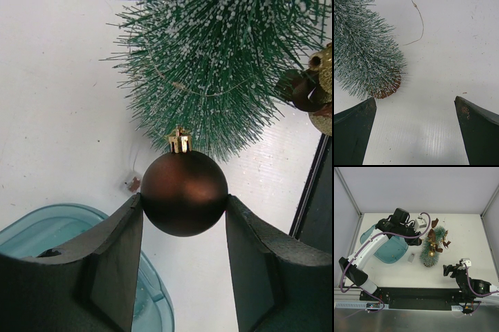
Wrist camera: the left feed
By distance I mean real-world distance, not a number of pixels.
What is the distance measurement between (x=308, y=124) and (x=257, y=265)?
397mm

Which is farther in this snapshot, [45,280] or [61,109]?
[61,109]

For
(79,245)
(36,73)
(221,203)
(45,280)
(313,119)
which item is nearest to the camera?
(45,280)

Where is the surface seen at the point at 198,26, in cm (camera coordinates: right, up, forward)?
(1.2, 5.1, 9.9)

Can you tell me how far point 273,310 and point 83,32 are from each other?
429 millimetres

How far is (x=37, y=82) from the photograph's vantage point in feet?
1.315

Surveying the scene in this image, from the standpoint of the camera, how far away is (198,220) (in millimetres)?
132

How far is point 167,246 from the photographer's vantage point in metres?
0.413

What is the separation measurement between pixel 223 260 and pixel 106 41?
370mm

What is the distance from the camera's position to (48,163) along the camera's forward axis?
15.94 inches

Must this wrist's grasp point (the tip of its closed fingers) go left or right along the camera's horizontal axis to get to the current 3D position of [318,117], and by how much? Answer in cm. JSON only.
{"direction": "right", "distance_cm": 7.9}

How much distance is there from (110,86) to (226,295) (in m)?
0.365

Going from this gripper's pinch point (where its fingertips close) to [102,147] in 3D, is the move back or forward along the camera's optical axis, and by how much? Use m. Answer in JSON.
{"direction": "forward", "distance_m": 0.256}

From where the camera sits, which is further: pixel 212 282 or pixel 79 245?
pixel 212 282

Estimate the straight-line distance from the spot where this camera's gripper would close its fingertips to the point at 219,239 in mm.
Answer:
290

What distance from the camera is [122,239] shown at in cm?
9.5

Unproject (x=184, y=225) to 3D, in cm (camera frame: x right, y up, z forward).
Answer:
(0.9, -3.0, 13.3)

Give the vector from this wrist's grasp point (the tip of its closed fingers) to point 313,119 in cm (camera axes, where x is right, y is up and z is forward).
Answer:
(7.9, 4.8, 0.9)

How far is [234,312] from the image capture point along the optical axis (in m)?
0.417

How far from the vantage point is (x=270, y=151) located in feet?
1.341

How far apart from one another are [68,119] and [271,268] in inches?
15.30

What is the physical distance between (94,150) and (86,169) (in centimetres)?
3.0

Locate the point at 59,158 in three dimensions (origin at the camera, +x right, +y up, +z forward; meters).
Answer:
(-0.154, 0.011, 0.405)

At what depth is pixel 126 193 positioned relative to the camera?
0.408 meters

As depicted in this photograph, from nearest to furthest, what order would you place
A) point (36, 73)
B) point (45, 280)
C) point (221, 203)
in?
point (45, 280) → point (221, 203) → point (36, 73)

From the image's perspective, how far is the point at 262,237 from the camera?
0.085 m

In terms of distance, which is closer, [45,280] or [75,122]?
[45,280]
